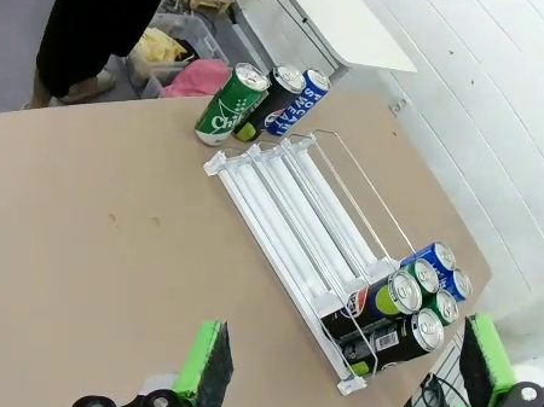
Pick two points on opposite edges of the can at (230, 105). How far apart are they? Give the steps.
Physical span ≈ 4.9 cm
Opposite edges: (215, 94), (243, 115)
Span in pixels = √((243 - 215)² + (115 - 94)²) = 35 px
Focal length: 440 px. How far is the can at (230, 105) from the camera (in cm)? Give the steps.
Depth = focal length · physical span / span in pixels = 440 · 4.9 / 35 = 61.6 cm
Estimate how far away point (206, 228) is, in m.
0.57
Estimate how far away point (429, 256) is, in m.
0.62
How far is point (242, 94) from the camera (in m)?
0.57
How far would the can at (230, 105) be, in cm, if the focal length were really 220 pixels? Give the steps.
Depth = focal length · physical span / span in pixels = 220 · 4.9 / 35 = 30.8 cm
